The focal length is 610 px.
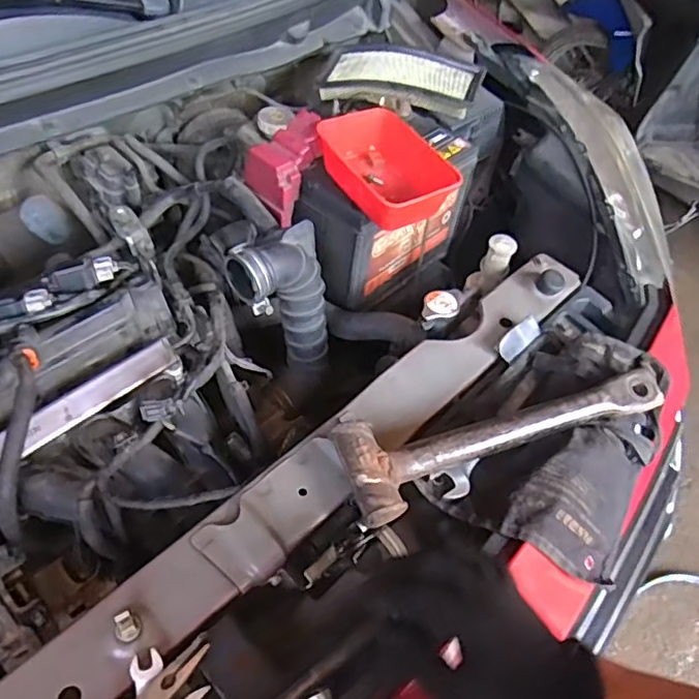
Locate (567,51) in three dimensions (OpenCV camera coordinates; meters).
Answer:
(0.792, -1.085, 2.209)

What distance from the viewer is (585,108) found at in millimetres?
949

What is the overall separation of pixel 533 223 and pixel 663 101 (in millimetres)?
1372

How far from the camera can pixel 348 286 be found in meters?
0.84

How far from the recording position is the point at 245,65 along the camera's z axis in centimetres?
86.9

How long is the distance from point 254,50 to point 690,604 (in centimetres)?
143.3

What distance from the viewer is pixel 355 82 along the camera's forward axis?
919mm

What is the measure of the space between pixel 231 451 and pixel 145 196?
399 mm

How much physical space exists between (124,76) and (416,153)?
0.35 meters

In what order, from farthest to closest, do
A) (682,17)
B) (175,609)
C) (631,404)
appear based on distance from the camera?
(682,17) > (631,404) > (175,609)

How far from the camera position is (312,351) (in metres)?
0.79

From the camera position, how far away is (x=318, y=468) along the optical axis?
22.21 inches

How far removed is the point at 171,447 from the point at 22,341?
19.6 cm

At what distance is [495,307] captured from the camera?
2.416 feet

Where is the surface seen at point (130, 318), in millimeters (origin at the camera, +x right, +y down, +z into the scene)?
(-260, -36, 722)

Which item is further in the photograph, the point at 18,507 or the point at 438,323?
the point at 438,323

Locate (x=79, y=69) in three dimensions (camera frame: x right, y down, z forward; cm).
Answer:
(-29.6, -30.6, 66.4)

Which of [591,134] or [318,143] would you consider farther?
[591,134]

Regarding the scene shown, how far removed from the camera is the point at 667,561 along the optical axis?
1.41 meters

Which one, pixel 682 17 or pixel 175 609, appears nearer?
pixel 175 609

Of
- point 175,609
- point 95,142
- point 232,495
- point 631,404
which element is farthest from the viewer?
point 95,142

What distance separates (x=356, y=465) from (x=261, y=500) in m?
0.09

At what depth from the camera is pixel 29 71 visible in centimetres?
64.1
